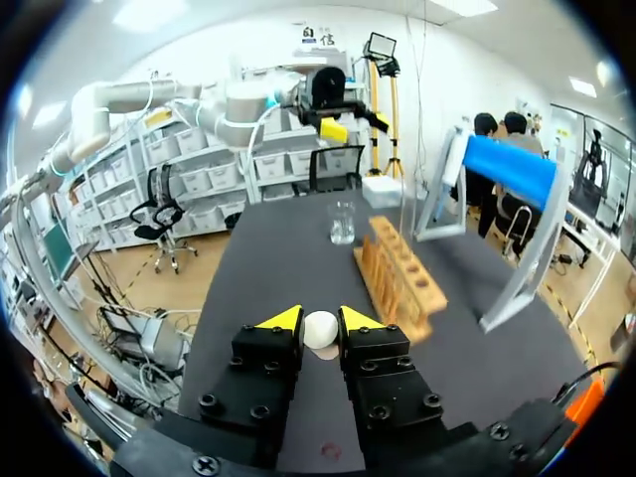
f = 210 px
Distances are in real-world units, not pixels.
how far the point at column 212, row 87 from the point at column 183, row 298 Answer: 185.4 cm
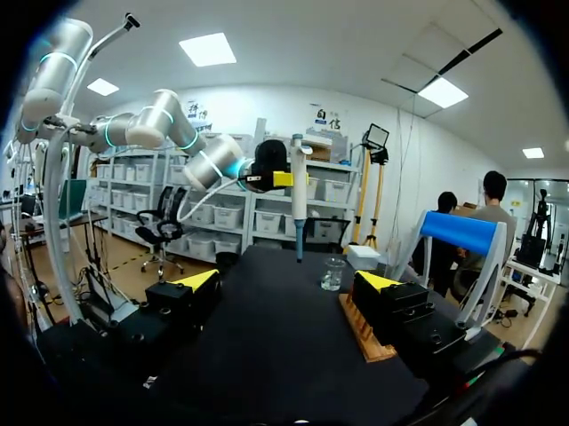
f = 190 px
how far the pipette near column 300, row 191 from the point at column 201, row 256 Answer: 212.1 cm
